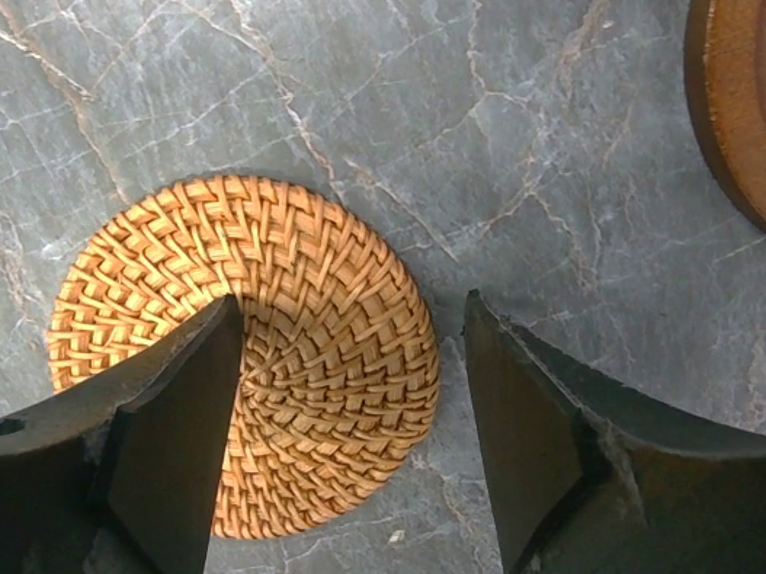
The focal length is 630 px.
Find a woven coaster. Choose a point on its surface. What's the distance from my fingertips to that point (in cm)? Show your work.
Where the fingertips would meet: pixel (352, 309), depth ≈ 15.0 cm
Woven coaster: pixel (240, 236), depth ≈ 15.0 cm
Forward = object depth - fingertip depth = 15.0 - 15.0 = 0.0 cm
Right of the fingertips ≈ -2.7 cm
Down from the fingertips ≈ -1.7 cm
Total distance = sqrt(forward^2 + right^2 + down^2) = sqrt(0.0^2 + (-2.7)^2 + (-1.7)^2) = 3.2 cm
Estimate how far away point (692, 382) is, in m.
0.16
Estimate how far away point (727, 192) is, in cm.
14.3
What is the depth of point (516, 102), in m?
0.14
